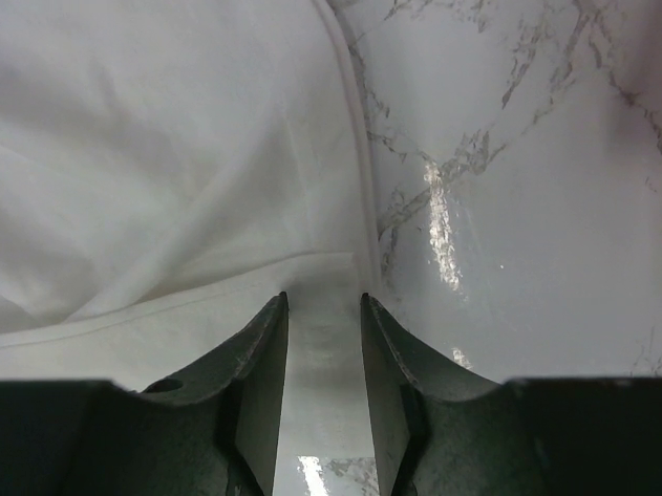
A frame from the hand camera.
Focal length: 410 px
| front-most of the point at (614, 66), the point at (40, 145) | point at (614, 66) |
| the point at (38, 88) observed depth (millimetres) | 149 |
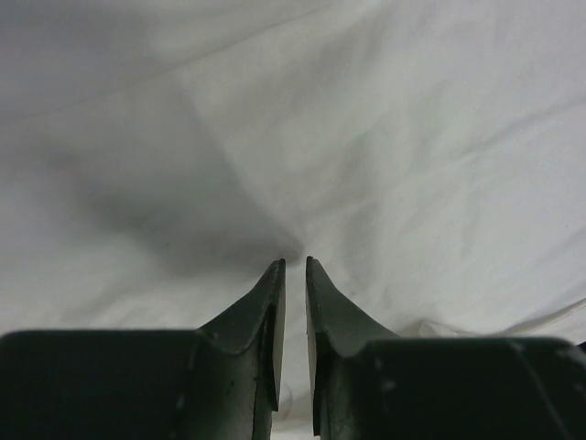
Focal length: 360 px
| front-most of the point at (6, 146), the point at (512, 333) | point at (6, 146) |
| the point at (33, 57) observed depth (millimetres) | 92 |
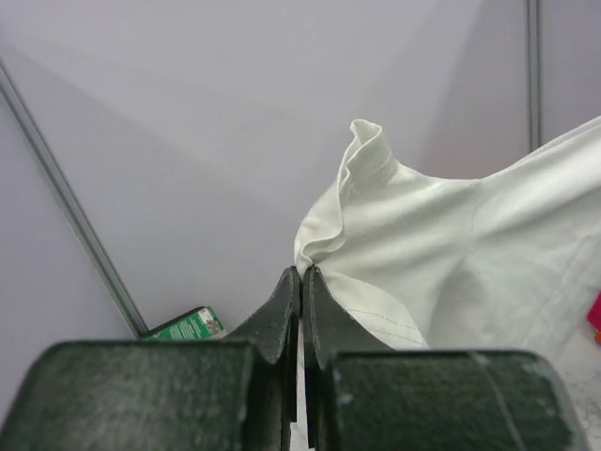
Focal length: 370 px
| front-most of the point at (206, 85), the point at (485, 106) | point at (206, 85) |
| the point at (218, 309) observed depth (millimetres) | 984 |
